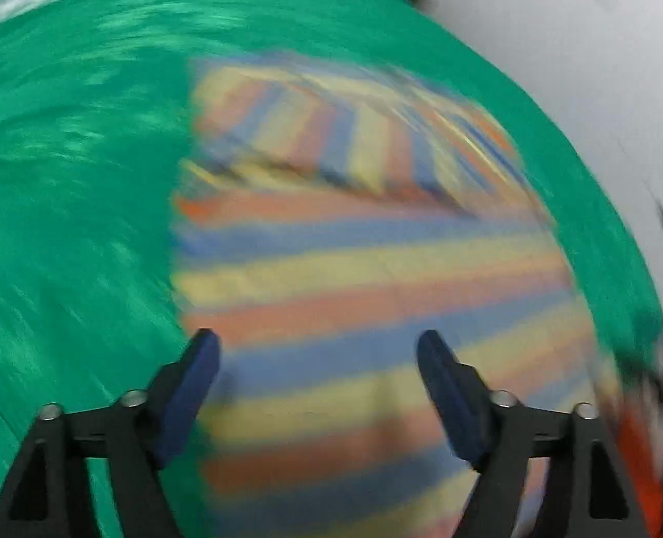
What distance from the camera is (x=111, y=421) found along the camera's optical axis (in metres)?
0.060

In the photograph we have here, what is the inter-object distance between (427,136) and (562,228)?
0.712ft

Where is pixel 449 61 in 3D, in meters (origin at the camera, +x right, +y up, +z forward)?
(0.238, 0.395, 0.495)

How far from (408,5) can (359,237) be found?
0.953m

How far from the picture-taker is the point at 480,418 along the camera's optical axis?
72mm

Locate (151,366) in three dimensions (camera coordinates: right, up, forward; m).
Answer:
(-0.098, -0.055, 0.150)

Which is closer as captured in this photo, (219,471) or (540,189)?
(219,471)

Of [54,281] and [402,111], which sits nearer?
[54,281]

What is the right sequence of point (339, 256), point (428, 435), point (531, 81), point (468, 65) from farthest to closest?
point (531, 81) > point (468, 65) > point (339, 256) > point (428, 435)

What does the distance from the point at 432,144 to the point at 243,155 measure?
8.04 inches

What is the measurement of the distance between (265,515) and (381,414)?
0.293ft

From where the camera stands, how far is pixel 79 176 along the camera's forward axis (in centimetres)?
18.3

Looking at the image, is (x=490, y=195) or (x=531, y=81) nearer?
(x=490, y=195)

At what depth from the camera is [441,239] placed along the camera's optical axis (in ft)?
0.835

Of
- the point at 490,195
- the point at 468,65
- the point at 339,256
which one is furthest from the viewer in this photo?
the point at 468,65

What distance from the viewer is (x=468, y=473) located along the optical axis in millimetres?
169

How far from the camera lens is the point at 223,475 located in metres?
0.134

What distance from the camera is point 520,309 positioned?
0.248 m

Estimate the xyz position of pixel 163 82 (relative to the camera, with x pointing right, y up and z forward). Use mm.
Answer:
(-172, 193, 257)

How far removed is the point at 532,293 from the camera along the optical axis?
0.857 feet

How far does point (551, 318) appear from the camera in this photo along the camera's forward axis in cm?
25.6

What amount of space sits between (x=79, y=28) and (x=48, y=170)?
394mm

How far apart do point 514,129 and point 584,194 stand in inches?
6.50
